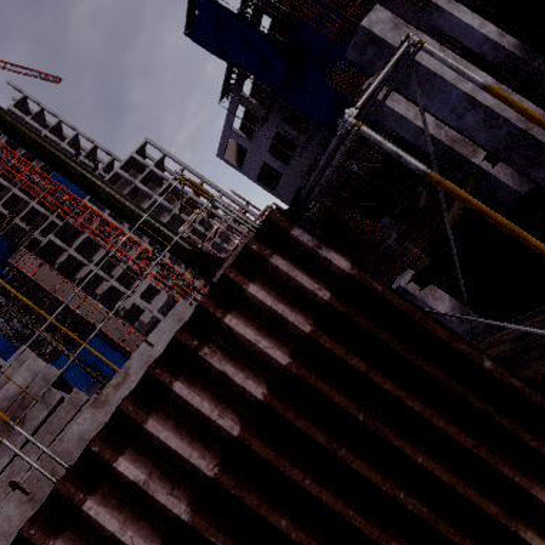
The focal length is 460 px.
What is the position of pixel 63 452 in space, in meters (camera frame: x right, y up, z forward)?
(-2.42, -2.09, 4.79)

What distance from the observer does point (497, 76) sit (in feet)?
80.9

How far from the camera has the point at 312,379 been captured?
5.27 m

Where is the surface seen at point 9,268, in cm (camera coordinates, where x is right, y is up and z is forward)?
(-4008, 77, 6490)

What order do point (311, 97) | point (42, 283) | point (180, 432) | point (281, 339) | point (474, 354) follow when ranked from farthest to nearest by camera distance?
point (42, 283) > point (311, 97) > point (474, 354) > point (281, 339) > point (180, 432)

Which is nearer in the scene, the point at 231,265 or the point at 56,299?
the point at 231,265

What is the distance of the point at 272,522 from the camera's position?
4492 mm

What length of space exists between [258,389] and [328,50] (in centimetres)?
3065

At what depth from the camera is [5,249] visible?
65.9m

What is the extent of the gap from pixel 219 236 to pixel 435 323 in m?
71.2

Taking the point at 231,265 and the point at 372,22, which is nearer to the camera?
the point at 231,265

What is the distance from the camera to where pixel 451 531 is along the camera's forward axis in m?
4.99

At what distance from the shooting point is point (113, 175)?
7488 centimetres

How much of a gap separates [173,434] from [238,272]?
2.07 metres

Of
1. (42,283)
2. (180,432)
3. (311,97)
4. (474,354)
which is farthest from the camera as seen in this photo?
(42,283)

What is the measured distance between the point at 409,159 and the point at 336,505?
3647 millimetres

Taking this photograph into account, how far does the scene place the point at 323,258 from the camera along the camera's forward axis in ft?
19.7

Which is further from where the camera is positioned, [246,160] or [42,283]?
[42,283]

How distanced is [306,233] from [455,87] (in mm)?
4174

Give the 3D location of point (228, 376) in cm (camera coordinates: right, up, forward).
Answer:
(-51, -118, 502)

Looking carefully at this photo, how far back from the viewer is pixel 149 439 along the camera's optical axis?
454 cm

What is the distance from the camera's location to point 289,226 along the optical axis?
605 centimetres

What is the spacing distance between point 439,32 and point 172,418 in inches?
1202
